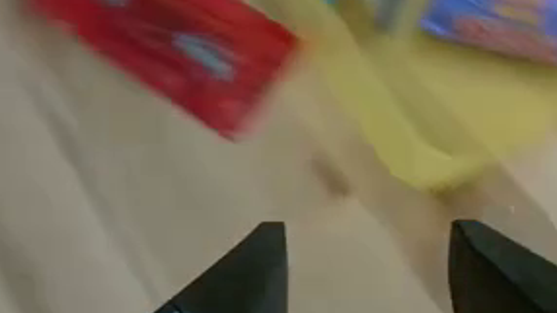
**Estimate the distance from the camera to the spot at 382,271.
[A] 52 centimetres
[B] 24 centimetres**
[B] 24 centimetres

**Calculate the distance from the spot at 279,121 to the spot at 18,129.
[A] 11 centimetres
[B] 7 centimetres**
[A] 11 centimetres

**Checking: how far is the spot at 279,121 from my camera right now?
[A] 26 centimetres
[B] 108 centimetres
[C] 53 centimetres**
[A] 26 centimetres

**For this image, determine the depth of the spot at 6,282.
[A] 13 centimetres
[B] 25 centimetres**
[B] 25 centimetres

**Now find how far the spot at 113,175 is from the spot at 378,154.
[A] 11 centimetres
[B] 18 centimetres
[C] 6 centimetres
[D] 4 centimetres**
[A] 11 centimetres

